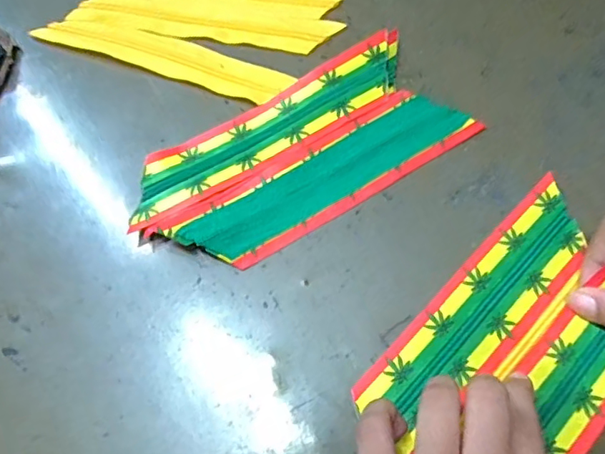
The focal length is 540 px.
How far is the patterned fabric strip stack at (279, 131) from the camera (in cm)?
32.6
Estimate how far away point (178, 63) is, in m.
0.353
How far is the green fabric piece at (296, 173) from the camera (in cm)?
31.3
